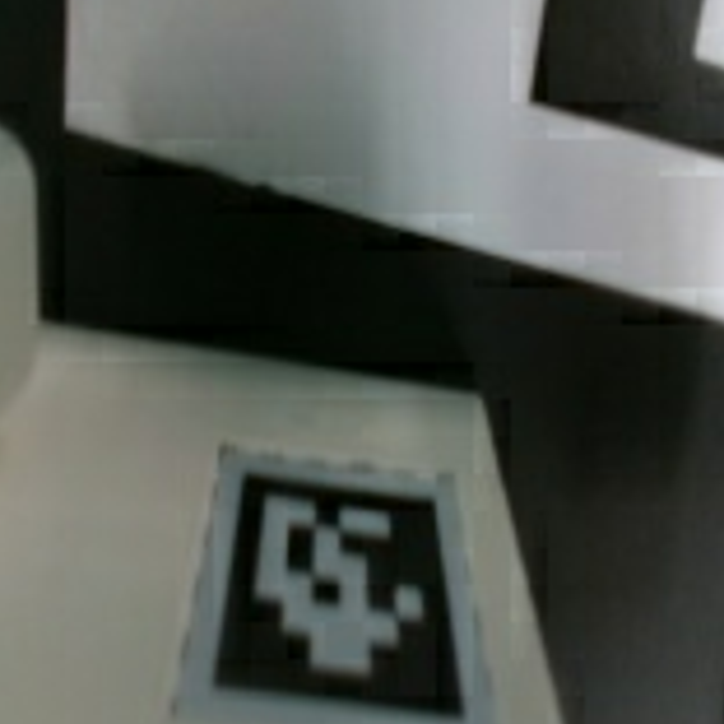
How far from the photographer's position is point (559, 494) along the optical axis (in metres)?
0.097

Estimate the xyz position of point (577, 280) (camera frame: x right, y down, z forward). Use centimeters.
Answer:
(2.7, -0.6, 9.0)

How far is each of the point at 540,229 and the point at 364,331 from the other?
23 millimetres

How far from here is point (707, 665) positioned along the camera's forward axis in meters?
0.103

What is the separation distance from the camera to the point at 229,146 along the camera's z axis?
0.086 metres

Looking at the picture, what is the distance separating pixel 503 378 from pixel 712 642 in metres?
0.038

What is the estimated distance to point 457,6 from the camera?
0.083 meters

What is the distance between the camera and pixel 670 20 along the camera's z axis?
84 mm

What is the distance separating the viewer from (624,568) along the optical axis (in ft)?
0.326

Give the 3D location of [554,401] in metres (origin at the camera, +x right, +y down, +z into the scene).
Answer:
(0.025, 0.003, 0.094)

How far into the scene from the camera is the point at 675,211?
0.292 ft

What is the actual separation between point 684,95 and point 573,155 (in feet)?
0.044

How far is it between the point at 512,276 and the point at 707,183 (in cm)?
2.4

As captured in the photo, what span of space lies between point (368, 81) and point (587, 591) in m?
0.049

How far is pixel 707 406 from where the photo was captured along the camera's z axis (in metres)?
0.095

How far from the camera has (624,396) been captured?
9.4cm

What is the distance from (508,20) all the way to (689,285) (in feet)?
0.099

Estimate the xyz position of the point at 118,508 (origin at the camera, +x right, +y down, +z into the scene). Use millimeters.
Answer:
(-21, 7, 63)
